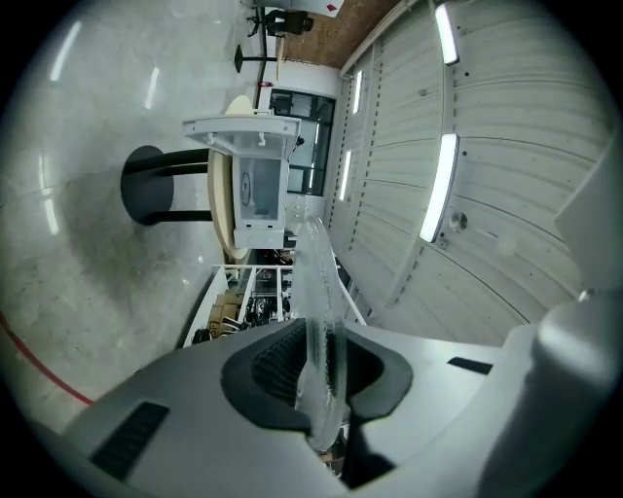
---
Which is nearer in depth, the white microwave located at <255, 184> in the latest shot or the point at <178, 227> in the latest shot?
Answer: the white microwave located at <255, 184> in the latest shot
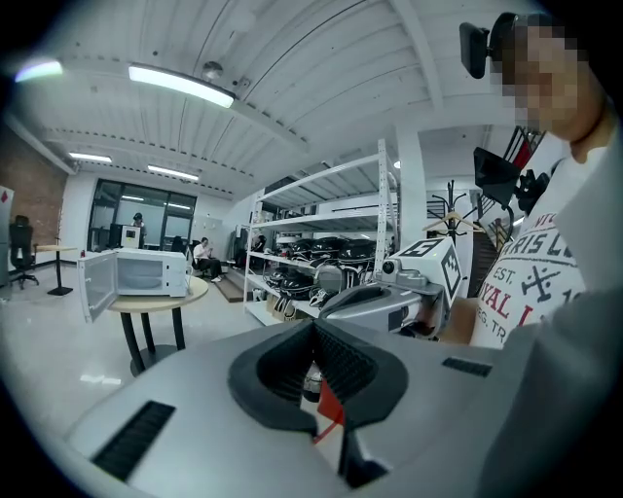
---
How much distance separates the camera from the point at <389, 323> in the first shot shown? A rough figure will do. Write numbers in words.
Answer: eight feet
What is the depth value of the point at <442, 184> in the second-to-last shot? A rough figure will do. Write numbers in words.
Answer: four feet
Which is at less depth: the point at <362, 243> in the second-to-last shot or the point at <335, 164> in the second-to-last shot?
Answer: the point at <362, 243> in the second-to-last shot
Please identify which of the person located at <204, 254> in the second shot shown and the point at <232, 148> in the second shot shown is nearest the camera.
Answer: the point at <232, 148> in the second shot shown
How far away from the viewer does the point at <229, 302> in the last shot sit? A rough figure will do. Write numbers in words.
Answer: nine feet
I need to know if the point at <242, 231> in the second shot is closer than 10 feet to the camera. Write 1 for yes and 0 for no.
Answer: 0
